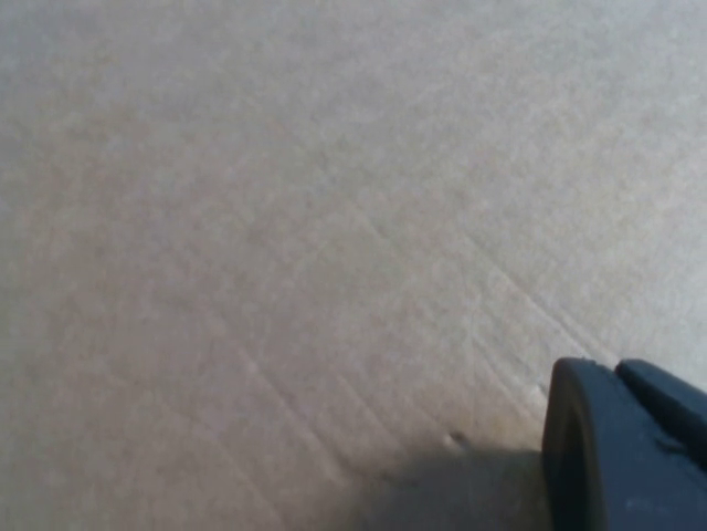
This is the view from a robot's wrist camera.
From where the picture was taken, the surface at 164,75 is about 17 cm away.
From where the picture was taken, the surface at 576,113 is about 19 cm away.
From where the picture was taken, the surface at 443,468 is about 12 cm away.
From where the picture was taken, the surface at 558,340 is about 14 cm away.
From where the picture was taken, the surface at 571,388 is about 11 cm away.
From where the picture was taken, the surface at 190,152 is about 16 cm away.
